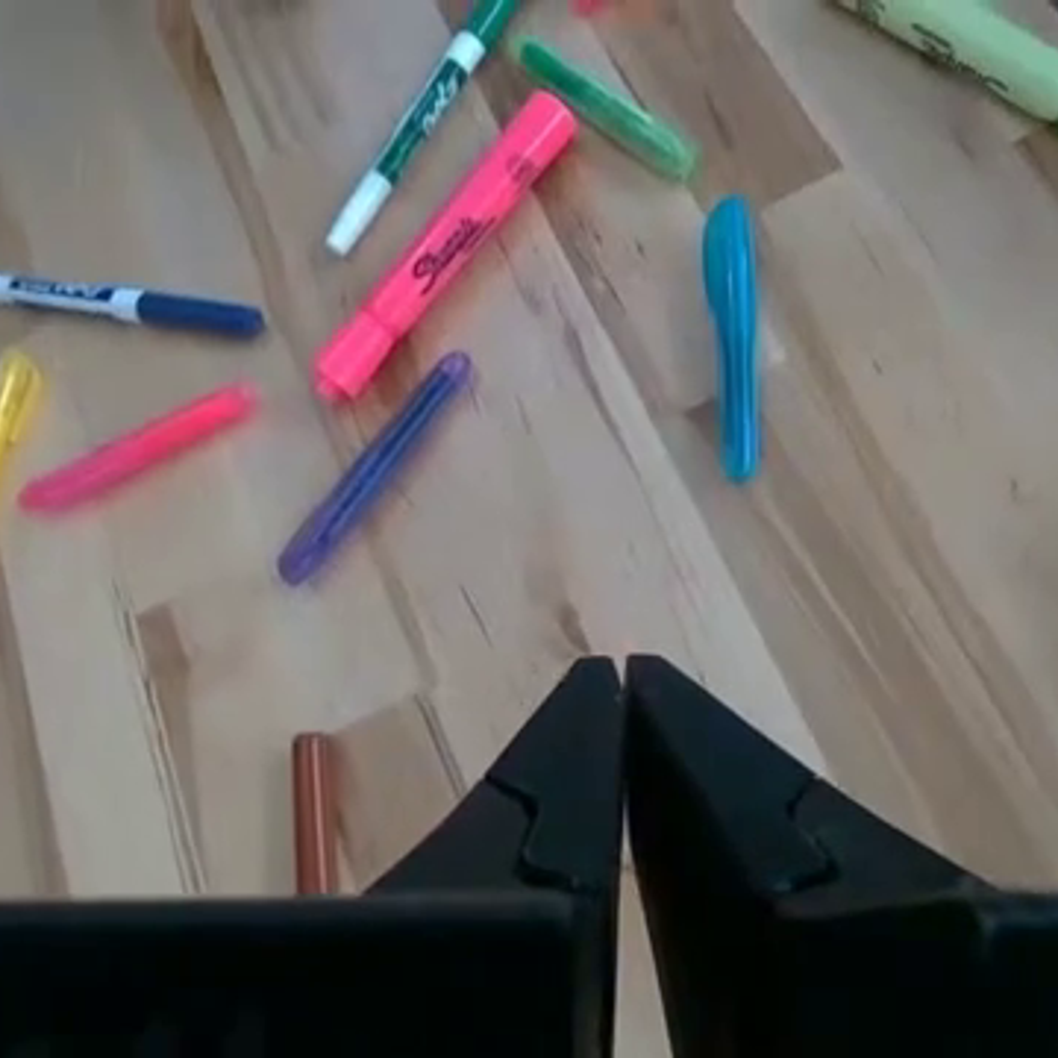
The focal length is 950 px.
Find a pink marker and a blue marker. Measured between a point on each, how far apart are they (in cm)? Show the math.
Pink marker: at (542, 127), depth ~ 30.6 cm
Blue marker: at (124, 304), depth ~ 33.5 cm
Gap in the image plane ~ 15.6 cm
Depth gap = 33.5 - 30.6 = 2.9 cm
Total distance = sqrt(gap in the image plane**2 + depth gap**2) = sqrt(15.6**2 + 2.9**2) = 15.9 cm
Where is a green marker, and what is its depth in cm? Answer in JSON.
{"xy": [471, 42], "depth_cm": 33.0}
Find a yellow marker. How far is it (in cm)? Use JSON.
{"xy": [13, 377], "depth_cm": 34.3}
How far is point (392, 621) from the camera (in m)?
0.287
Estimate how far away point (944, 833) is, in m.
0.235
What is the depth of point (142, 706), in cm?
29.9
